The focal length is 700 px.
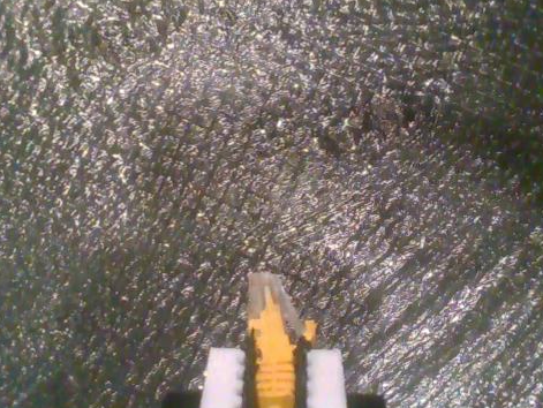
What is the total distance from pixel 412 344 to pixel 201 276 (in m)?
0.100

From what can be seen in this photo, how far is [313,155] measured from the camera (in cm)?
32.1

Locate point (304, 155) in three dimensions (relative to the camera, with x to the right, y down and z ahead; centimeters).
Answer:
(1.5, -2.2, 32.1)

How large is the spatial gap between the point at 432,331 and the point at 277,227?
8.5 centimetres

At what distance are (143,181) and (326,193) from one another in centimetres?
8.3

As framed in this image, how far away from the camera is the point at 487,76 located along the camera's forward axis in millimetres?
322

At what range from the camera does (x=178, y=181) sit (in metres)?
0.318

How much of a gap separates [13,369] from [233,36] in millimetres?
178

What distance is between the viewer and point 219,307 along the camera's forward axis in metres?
0.316

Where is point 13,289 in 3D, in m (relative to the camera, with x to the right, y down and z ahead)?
(-0.115, 0.038, 0.316)

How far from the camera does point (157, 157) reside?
0.318 meters

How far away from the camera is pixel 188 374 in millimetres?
229

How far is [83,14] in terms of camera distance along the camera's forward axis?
0.314 meters

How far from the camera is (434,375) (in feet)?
1.039

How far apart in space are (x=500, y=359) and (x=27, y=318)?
0.214 metres

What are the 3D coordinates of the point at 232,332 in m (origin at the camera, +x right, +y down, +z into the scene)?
(-0.018, 0.058, 0.316)

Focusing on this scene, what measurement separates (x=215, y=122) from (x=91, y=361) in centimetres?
12.1

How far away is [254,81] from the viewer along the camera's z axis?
32.0 centimetres
